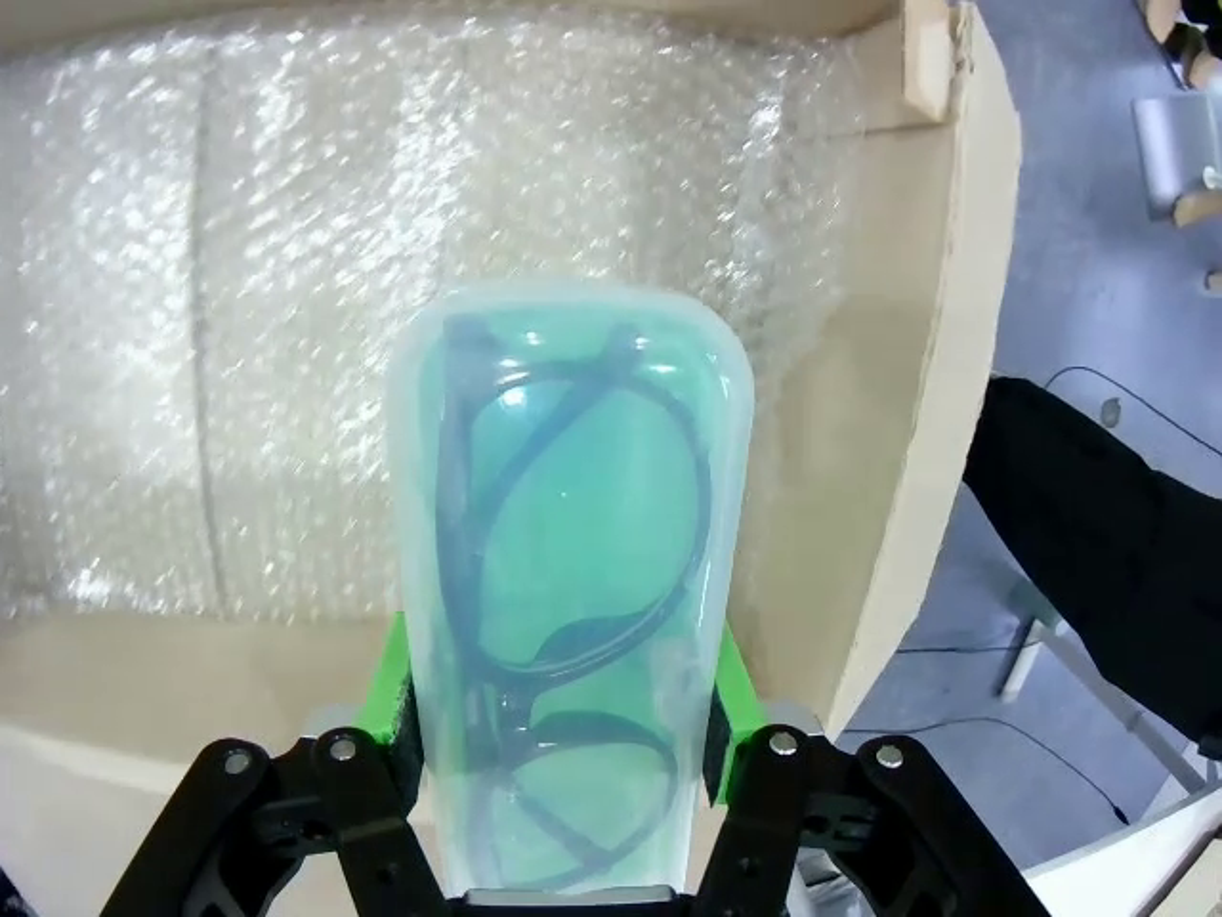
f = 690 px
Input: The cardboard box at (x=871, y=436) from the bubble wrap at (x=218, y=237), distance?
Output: 23.5 cm
